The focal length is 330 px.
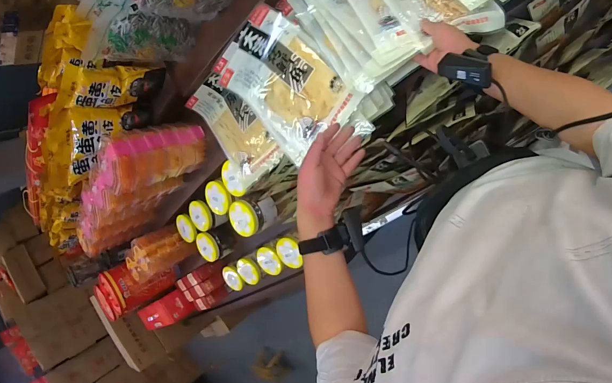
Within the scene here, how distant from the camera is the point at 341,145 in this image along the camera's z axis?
560 millimetres

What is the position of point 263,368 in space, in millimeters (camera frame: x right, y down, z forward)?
(-411, 1401, 2367)

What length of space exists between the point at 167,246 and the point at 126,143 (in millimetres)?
536

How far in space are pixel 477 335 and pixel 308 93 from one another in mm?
522

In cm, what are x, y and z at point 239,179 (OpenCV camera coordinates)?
(-17.2, -2.8, 84.5)

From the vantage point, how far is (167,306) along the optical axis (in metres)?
1.35

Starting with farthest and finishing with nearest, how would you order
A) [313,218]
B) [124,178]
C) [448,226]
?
[124,178]
[313,218]
[448,226]

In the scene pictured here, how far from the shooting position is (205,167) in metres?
0.93

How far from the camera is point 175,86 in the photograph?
0.78 m

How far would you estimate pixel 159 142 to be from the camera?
754mm

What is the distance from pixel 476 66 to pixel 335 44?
29.1 cm

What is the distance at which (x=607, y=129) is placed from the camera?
221mm

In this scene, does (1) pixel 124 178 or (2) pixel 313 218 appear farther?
(1) pixel 124 178

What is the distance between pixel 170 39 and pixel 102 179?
38.0cm

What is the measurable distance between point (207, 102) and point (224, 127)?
3.32 inches

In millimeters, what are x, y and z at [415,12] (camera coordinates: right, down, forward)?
(172, -297, 468)

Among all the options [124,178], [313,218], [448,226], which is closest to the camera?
[448,226]

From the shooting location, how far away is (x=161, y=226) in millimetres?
1222

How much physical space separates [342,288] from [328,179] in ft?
0.56

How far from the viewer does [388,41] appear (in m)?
0.48

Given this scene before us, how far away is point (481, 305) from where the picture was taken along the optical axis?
21.1cm
